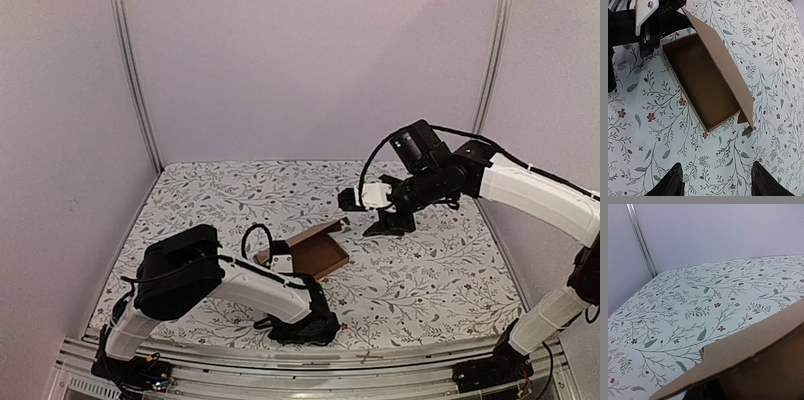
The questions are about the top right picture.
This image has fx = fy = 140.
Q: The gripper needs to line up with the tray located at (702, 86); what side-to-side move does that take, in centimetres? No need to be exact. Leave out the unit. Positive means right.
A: -3
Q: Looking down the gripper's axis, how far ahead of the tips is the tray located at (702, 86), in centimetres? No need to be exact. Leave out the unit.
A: 23
